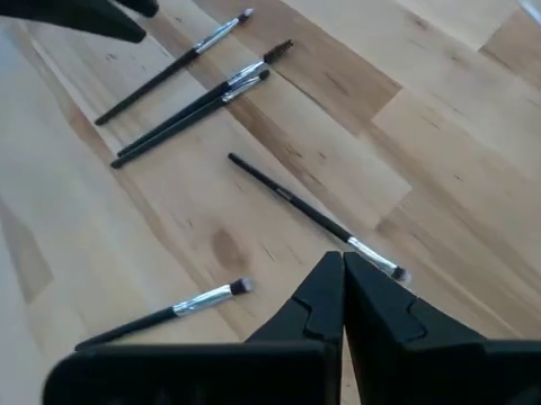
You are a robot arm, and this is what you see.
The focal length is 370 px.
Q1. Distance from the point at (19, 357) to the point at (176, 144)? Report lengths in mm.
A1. About 194 mm.

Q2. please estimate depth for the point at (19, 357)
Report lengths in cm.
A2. About 28.8 cm.

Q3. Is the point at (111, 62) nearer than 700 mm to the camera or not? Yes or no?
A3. Yes.

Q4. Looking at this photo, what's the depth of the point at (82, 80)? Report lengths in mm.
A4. About 339 mm.

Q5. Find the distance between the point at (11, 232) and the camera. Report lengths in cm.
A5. About 32.6 cm.

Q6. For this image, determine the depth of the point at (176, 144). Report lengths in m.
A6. About 0.280 m.

